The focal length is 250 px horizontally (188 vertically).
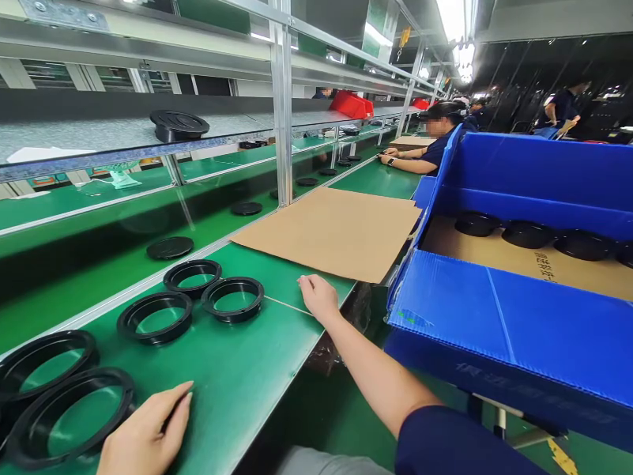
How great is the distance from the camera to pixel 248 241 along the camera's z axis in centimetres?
127.3

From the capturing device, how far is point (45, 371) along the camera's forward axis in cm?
41.7

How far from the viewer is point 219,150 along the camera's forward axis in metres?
3.616

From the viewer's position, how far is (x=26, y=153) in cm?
35.5

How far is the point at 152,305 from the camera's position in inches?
20.26

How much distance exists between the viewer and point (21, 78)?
1.642 meters

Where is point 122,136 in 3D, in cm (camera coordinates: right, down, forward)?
(-40.9, -28.3, 49.3)

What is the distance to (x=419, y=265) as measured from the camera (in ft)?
1.351

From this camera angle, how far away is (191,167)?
294.2cm

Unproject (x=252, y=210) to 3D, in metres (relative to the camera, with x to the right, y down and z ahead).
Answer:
(-0.249, -0.142, 0.951)

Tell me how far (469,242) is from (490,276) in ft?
1.277

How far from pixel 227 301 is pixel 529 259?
2.497 ft

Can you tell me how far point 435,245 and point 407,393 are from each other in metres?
0.469

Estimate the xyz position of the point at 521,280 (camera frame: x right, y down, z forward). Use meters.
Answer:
(0.299, 0.082, 0.392)

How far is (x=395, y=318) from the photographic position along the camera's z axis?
0.289 m

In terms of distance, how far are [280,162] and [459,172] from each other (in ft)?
1.841
